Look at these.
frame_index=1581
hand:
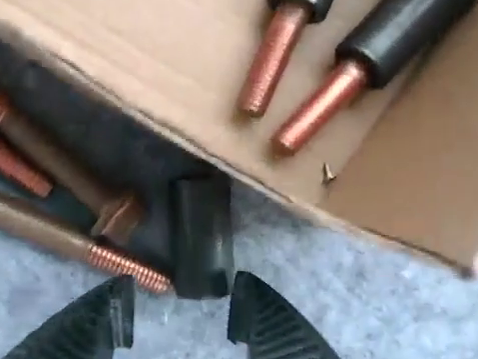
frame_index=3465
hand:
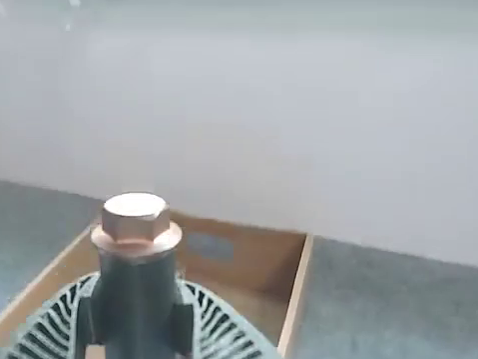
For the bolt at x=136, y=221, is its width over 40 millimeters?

nope

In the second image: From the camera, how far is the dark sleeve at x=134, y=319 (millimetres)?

approx. 110 millimeters

